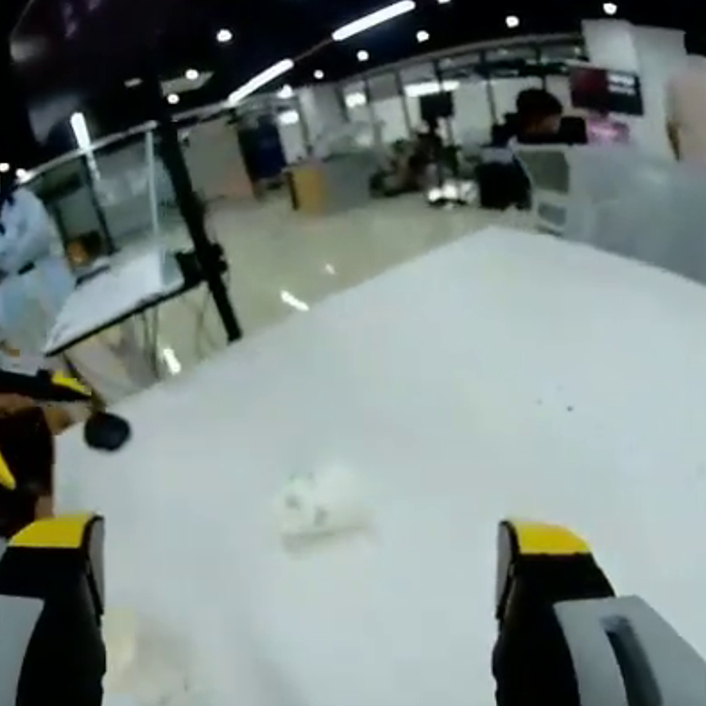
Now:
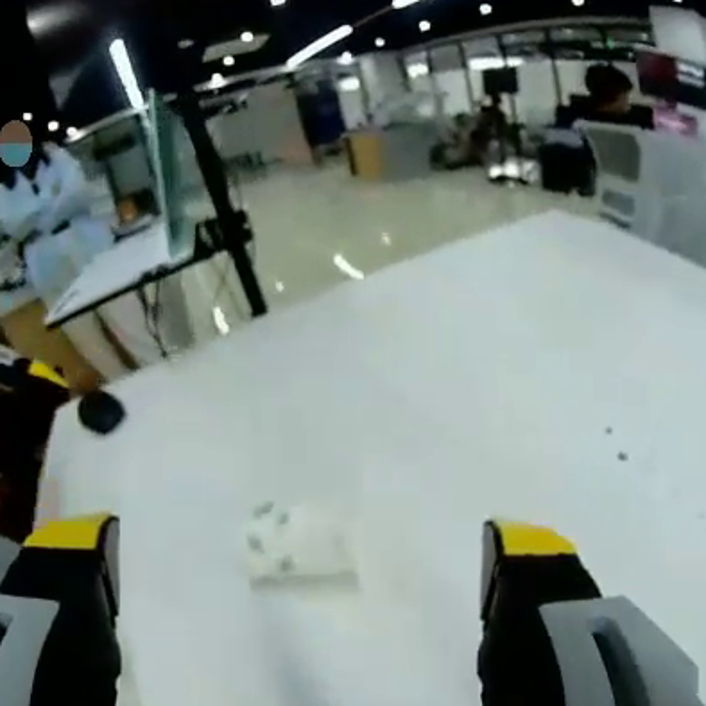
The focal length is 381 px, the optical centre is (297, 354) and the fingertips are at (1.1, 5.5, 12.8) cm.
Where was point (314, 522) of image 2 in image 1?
[342, 478]
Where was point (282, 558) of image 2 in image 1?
[316, 511]
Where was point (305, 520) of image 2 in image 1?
[334, 475]
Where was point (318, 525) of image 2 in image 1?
[342, 480]
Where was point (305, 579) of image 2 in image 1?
[331, 537]
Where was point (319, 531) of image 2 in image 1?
[344, 484]
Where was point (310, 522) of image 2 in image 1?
[339, 477]
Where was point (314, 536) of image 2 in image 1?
[341, 489]
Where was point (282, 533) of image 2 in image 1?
[314, 489]
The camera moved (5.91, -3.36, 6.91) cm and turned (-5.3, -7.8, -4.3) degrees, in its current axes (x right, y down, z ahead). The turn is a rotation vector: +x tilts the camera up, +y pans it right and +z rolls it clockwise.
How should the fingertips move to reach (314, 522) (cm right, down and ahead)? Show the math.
Same point in image 1: (342, 478)
Lens distortion: too large to triangulate
Depth by eye ≈ 23.7 cm
Right of the camera ≈ 1.2 cm
Down from the camera ≈ 11.3 cm
Offset = (right, down, depth) - fingertips = (1.2, 11.3, 23.7) - (1.1, 5.5, 12.8) = (0.1, 5.8, 10.9) cm
Between the fingers? no
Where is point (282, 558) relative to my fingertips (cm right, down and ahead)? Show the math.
Same point in image 1: (316, 511)
Lens distortion: too large to triangulate
Depth by eye ≈ 22.6 cm
Right of the camera ≈ -1.0 cm
Down from the camera ≈ 13.5 cm
Offset = (right, down, depth) - fingertips = (-1.0, 13.5, 22.6) - (1.1, 5.5, 12.8) = (-2.1, 8.0, 9.8) cm
Between the fingers? no
